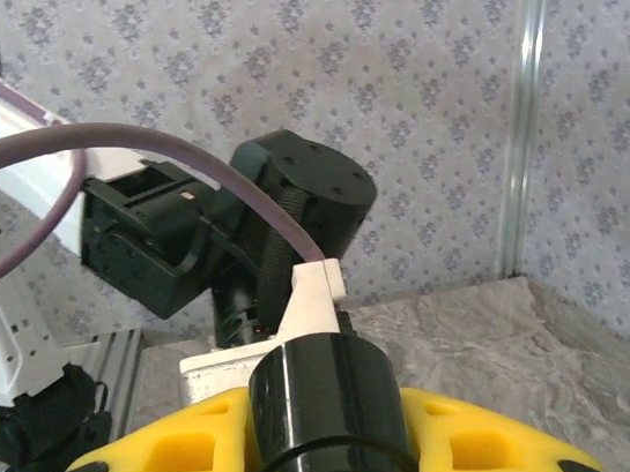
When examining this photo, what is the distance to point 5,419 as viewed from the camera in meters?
0.428

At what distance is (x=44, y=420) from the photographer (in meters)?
0.439

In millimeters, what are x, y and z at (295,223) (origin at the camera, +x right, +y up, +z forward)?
(-7, 5, 169)

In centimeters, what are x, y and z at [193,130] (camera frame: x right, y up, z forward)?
(-18.8, 16.4, 70.8)

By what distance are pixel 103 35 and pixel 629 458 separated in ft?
2.767

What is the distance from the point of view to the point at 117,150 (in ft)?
0.961

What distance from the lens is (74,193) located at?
0.256 meters

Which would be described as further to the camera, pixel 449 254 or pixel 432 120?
pixel 449 254

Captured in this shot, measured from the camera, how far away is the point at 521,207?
86.8 centimetres

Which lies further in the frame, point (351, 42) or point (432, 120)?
point (432, 120)

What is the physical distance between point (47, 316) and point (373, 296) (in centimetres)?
57.8

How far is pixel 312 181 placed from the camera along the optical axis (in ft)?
0.675

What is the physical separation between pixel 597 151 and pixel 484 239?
10.81 inches

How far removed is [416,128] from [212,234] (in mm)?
629

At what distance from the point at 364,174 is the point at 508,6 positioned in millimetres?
692

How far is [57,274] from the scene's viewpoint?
736mm

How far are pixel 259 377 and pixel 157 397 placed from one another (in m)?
0.615

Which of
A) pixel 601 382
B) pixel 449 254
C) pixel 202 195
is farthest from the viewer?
pixel 449 254

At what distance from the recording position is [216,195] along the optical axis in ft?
0.764

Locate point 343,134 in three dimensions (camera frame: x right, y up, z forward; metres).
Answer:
(0.049, 0.172, 0.765)

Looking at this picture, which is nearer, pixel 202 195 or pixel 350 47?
pixel 202 195

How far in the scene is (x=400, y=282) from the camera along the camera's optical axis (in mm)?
895

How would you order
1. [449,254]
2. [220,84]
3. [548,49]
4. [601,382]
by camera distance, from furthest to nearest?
[449,254], [548,49], [220,84], [601,382]
